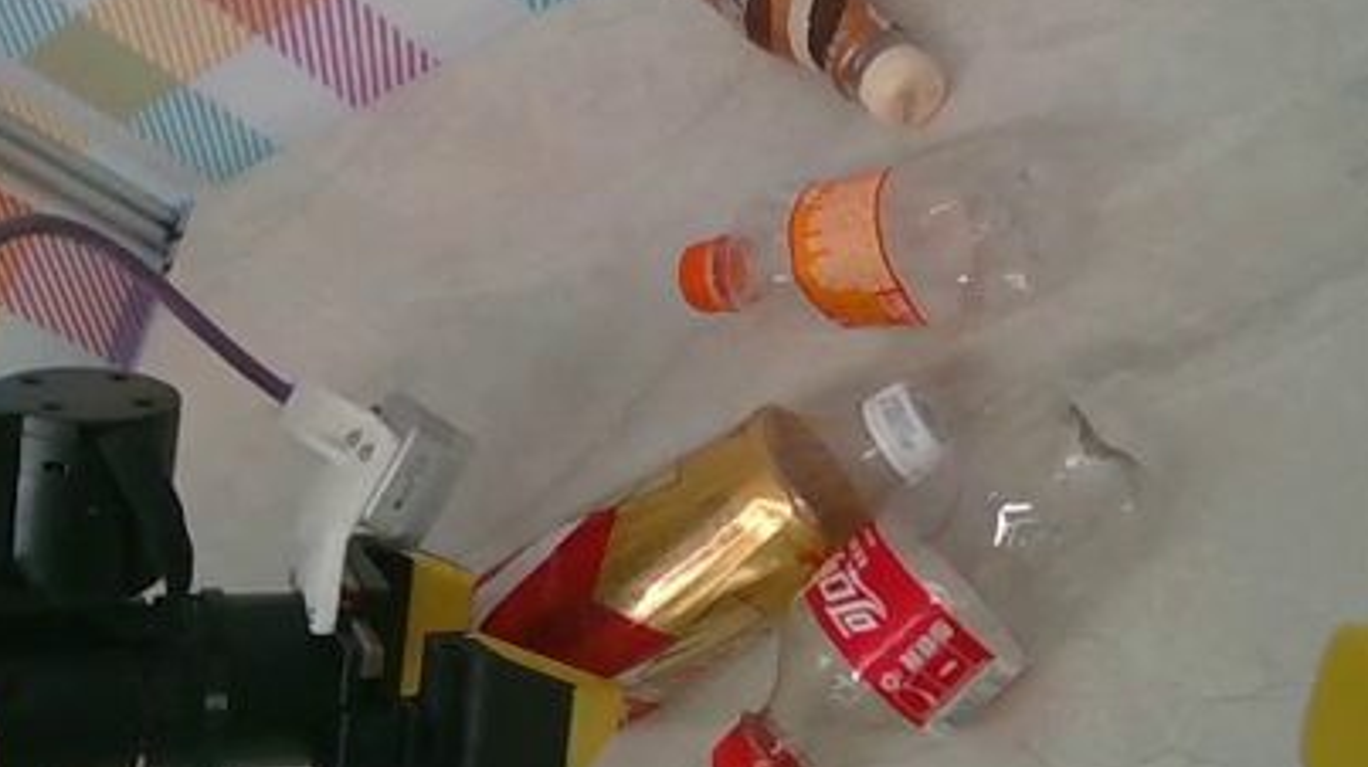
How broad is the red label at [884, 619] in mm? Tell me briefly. Probably around 33 millimeters.
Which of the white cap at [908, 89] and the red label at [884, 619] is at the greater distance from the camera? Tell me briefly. The white cap is the more distant one.
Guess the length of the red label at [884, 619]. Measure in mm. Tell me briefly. I'd say 51 millimeters.
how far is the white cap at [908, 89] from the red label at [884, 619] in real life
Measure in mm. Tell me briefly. Roughly 228 millimeters in a straight line.
